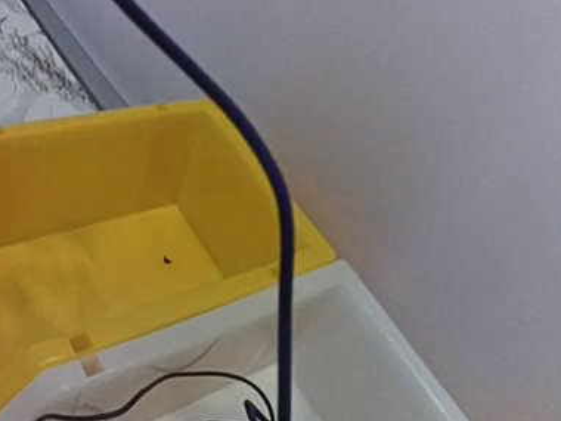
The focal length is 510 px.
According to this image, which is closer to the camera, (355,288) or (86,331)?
(86,331)

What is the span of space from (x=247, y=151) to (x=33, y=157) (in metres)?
0.108

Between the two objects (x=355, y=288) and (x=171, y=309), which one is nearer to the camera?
(x=171, y=309)

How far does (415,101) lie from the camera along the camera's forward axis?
0.217 metres

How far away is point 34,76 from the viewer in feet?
1.189

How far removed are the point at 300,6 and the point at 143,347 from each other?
18.0cm

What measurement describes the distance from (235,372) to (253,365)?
0.017 metres

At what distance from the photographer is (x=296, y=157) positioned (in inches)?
10.97

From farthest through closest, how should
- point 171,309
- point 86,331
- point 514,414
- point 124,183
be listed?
point 124,183
point 514,414
point 171,309
point 86,331

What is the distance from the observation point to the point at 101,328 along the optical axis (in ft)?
0.546

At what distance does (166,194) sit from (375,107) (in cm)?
14.3

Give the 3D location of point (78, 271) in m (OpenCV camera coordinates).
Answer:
(-0.110, 0.033, 0.263)

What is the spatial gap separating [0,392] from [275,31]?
0.217m

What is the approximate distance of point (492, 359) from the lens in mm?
223

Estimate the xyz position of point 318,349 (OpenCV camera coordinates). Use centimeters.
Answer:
(1.8, 6.7, 24.2)

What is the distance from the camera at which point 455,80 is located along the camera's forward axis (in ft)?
0.658

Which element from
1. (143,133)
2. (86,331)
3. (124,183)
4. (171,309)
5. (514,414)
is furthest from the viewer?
(124,183)

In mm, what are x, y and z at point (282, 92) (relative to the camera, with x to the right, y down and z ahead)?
(1, -64, 272)

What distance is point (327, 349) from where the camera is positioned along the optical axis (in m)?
0.237

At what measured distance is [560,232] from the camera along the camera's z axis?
0.185m

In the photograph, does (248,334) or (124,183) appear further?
(124,183)

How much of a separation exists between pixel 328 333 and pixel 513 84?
0.451ft

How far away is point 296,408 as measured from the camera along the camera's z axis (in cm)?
25.6
